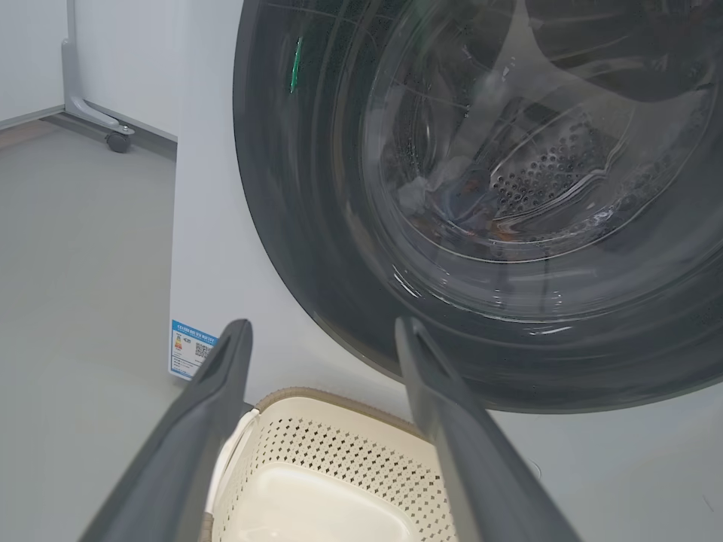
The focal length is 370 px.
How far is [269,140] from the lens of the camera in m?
0.212

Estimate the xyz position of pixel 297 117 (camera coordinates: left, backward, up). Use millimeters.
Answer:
(37, -209, 90)

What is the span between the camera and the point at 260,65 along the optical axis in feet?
0.627

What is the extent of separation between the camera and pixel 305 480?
1.260 ft

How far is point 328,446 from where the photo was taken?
1.232ft

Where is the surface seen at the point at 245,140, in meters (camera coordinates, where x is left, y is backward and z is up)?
(0.069, -0.210, 0.078)

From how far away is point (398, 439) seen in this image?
1.186ft

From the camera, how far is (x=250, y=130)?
208mm

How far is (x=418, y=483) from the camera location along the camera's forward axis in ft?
1.232

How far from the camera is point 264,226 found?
23.7 cm
